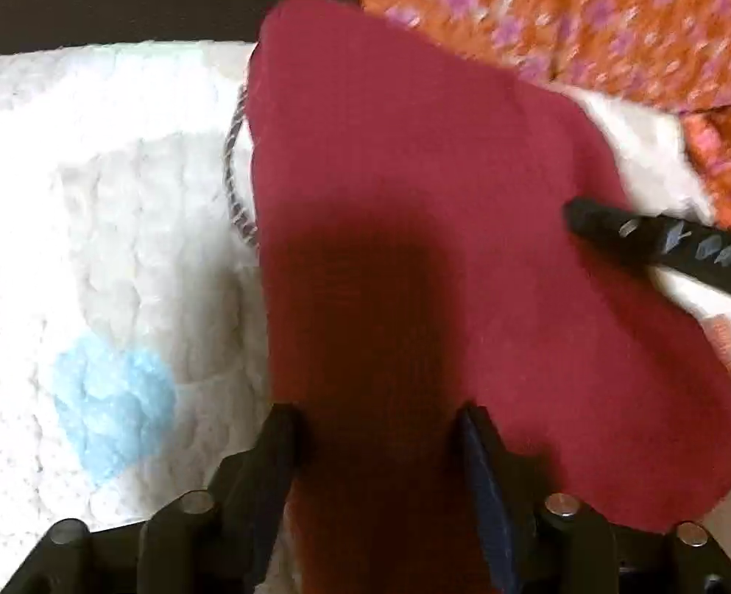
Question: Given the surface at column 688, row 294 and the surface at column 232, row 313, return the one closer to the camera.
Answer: surface at column 232, row 313

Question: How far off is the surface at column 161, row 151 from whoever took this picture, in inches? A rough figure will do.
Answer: 8

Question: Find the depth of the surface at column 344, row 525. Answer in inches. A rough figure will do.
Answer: 4

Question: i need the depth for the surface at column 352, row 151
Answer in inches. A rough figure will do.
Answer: 6

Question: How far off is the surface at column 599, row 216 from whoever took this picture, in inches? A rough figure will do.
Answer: 7

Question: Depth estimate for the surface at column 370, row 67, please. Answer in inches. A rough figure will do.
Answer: 7

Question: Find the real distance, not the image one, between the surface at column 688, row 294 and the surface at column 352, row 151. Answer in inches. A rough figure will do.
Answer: 11

